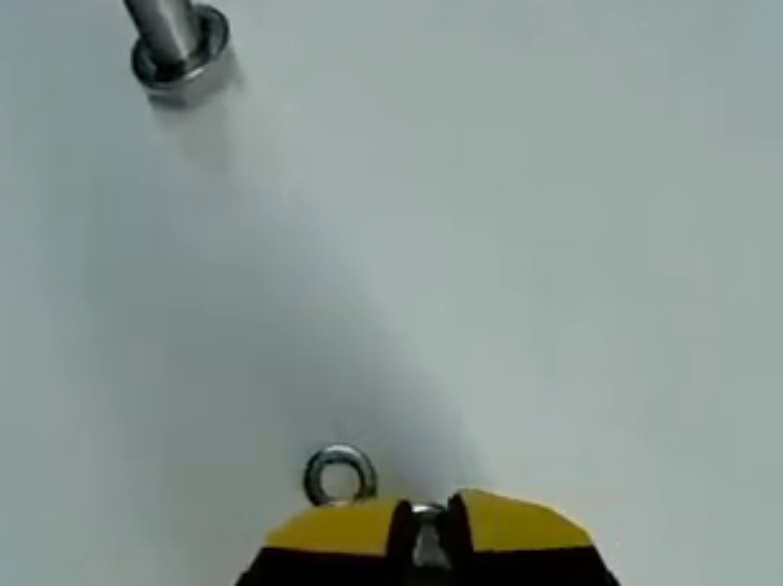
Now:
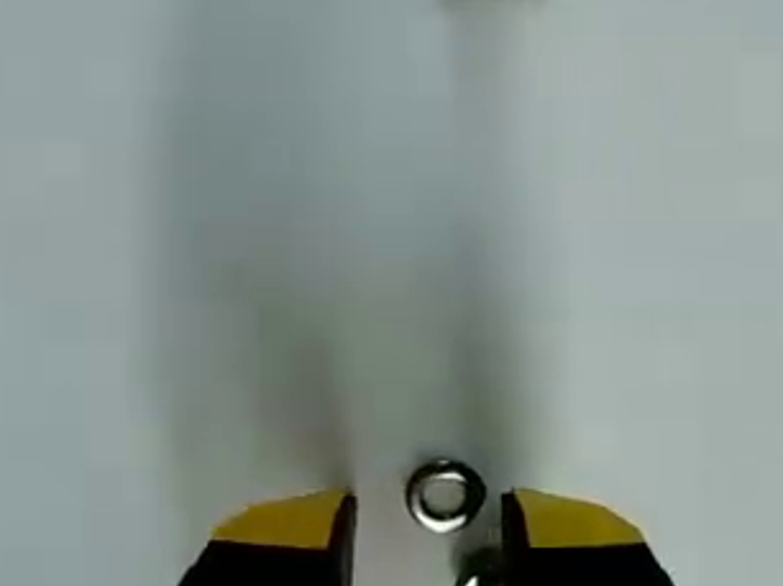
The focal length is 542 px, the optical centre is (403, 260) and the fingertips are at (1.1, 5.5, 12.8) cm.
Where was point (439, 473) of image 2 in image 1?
[329, 465]
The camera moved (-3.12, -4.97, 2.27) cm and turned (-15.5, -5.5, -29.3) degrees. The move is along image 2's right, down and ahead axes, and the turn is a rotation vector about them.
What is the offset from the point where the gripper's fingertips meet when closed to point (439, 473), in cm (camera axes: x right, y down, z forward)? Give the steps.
In image 1: (329, 465)
Lens distortion: small
With the camera's turn undone = (329, 465) rotated by (15.5, 5.5, 29.3) degrees = (333, 269)
Disparity in y = 269 − 473 = -204 px
Pixels from centre = 269 − 260 = 9 px
Depth = (focal length × move down − pixels from centre × move ahead) / disparity = (542 × (-4.97) − 9 × 2.27) / (-204) = (-2693.74 − 20.43) / (-204) = -2714.17 / (-204) = 13.3 cm
Right of the camera ≈ 0.9 cm
Down from the camera ≈ 5.6 cm
From the fingertips = (right, down, depth) − fingertips = (0.9, 5.6, 13.3) − (1.1, 5.5, 12.8) = (-0.2, 0.1, 0.5) cm
Would the fingertips close on that exact spot? maybe
